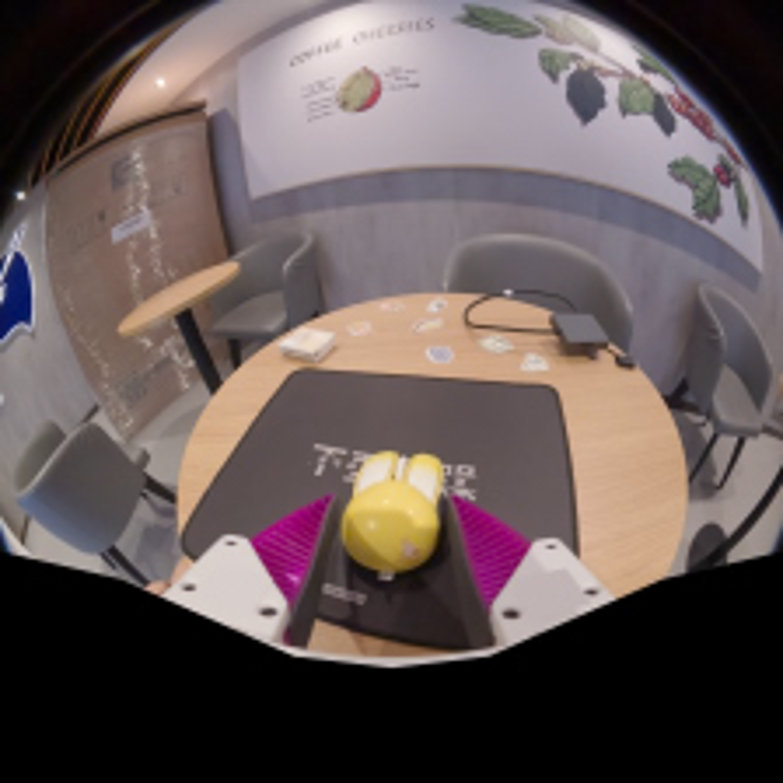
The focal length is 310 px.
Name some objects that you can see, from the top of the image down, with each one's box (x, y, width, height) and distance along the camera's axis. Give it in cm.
- gray chair: [210, 231, 115, 136], 175.4 cm
- gray chair: [444, 234, 189, 119], 97.9 cm
- small wooden table: [119, 262, 122, 130], 76.3 cm
- small wooden table: [178, 294, 511, 363], 21.8 cm
- white card stack: [280, 329, 56, 35], 38.6 cm
- small sticker: [479, 336, 35, 17], 37.3 cm
- small sticker: [426, 346, 28, 18], 36.5 cm
- small sticker: [521, 353, 28, 18], 33.8 cm
- black mat: [182, 371, 395, 279], 24.5 cm

